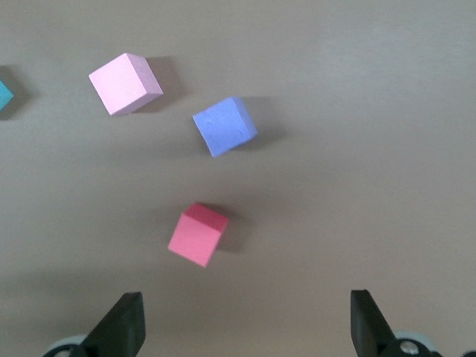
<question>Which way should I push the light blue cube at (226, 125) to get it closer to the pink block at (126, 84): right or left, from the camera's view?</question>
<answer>left</answer>
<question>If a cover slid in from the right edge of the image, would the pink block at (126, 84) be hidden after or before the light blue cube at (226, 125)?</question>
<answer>after</answer>
